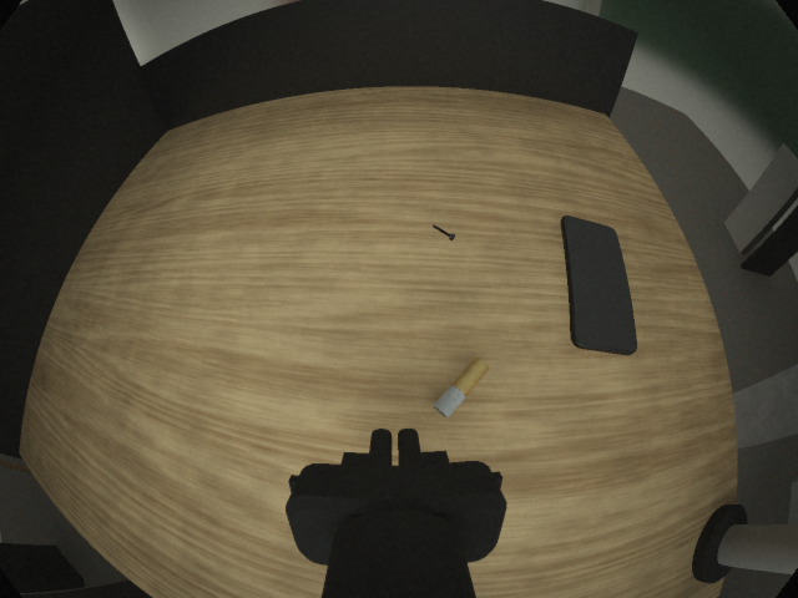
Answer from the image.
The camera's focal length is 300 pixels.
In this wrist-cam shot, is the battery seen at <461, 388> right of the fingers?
yes

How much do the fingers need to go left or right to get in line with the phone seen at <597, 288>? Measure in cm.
right: 19.6cm

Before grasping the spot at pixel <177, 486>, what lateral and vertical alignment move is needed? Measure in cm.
left: 19.9cm; down: 8.9cm

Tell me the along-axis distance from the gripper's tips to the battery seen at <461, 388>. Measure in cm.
about 3.7cm

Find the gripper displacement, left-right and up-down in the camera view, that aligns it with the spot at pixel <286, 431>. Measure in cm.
left: 8.6cm; down: 2.6cm

